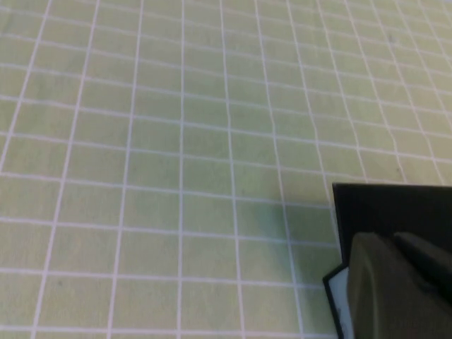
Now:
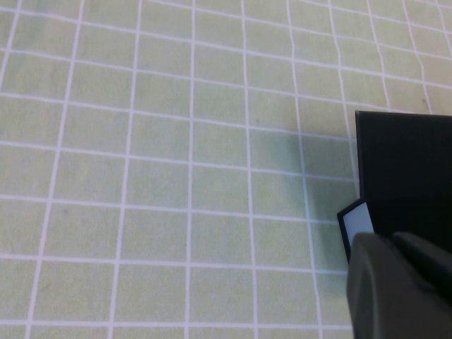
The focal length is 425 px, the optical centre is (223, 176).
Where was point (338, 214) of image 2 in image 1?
[323, 278]
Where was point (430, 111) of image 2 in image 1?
[405, 180]
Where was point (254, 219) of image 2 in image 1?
[242, 285]
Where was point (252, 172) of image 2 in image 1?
[239, 240]
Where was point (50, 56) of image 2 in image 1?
[51, 139]
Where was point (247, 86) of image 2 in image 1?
[232, 161]
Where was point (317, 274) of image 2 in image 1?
[305, 337]
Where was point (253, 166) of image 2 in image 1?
[240, 234]
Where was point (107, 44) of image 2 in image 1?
[104, 127]
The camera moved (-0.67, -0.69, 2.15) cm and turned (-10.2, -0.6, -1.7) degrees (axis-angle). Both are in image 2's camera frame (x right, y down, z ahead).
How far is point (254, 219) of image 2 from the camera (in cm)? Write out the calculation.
Same point in image 1: (242, 285)
Lens distortion: small
With the camera's turn undone = (242, 285) rotated by (10.2, 0.6, 1.7) degrees = (244, 208)
Parallax in y = 208 - 219 = -11 px
Pixels from centre = 208 - 176 = 32 px
Depth = (focal length × move down - pixels from centre × move ahead) / parallax = (425 × (-0.69) - 32 × 2.15) / (-11) = (-293.25 - 68.8) / (-11) = -362.05 / (-11) = 32.9 cm
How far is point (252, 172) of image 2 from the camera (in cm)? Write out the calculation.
Same point in image 1: (239, 240)
Lens distortion: small
With the camera's turn undone = (239, 240) rotated by (10.2, 0.6, 1.7) degrees = (243, 164)
Parallax in x = 243 - 252 = -9 px, too small to triangulate
Depth by eye ≈ 34.3 cm
